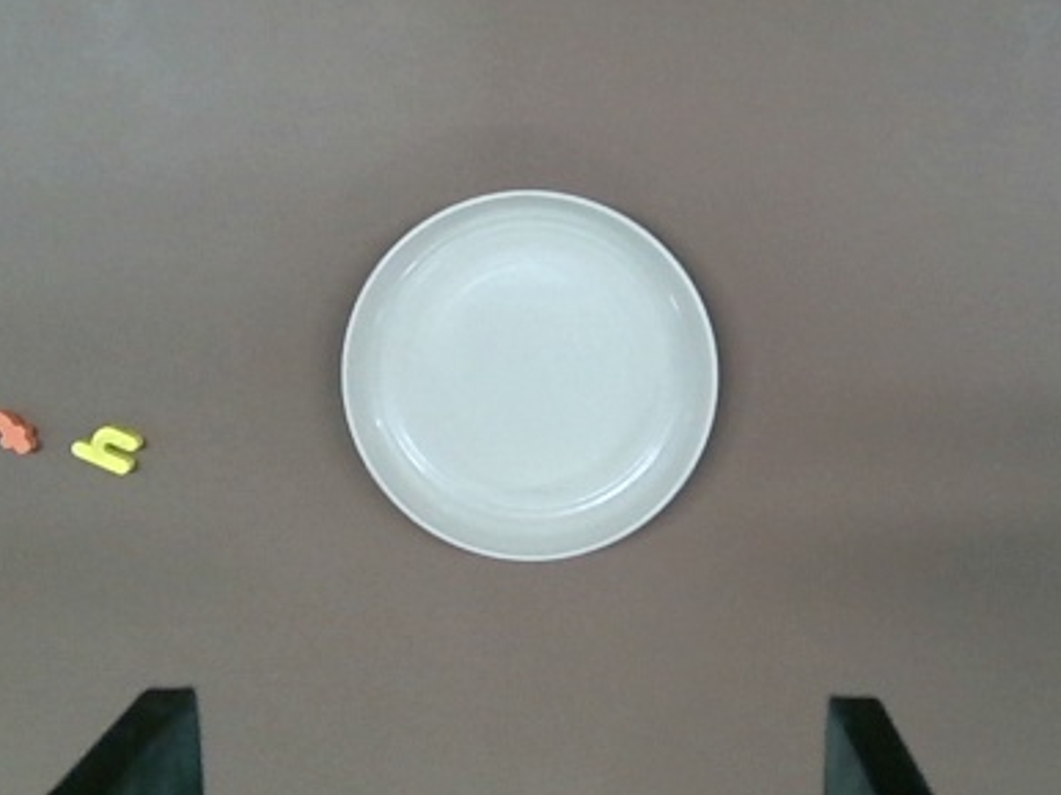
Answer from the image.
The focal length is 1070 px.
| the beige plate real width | 20.0cm |
